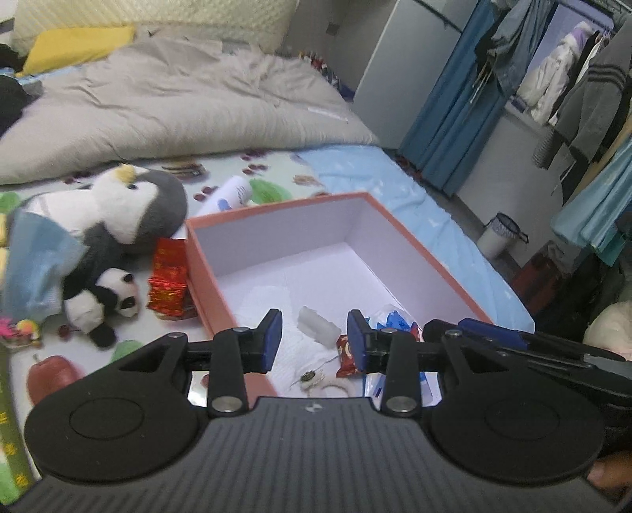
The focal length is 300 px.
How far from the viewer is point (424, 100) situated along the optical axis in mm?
2085

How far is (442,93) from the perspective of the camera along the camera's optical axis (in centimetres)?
199.9

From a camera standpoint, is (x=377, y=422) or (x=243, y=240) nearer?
(x=377, y=422)

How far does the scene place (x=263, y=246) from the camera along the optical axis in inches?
17.32

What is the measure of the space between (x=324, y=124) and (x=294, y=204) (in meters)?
0.545

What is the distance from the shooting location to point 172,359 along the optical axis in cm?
7.6

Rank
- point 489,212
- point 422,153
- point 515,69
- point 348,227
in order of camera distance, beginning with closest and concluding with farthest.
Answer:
point 348,227
point 515,69
point 489,212
point 422,153

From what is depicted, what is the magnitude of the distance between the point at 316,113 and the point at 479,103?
156.3 cm

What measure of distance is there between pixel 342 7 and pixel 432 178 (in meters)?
1.533

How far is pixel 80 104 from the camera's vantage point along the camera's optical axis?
1.764ft

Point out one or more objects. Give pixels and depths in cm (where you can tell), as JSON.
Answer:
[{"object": "blue wrapper", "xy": [395, 320]}, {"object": "bin", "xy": [500, 237], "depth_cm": 180.0}, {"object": "blue face mask", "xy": [36, 264]}, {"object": "penguin plush", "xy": [130, 209], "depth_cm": 33.1}, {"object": "small panda plush", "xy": [107, 300], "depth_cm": 28.9}, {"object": "red snack packet", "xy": [348, 355]}]

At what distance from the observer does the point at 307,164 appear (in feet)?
2.410

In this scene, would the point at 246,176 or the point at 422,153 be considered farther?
the point at 422,153

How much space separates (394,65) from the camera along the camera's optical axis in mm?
1705

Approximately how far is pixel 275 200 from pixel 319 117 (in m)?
0.448

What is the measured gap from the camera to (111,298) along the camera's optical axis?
0.957ft

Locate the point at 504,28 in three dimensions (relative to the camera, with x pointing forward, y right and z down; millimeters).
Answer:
(852, 864, -1006)

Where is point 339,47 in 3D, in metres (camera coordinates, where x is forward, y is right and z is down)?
(1.791, 0.175, -1.453)
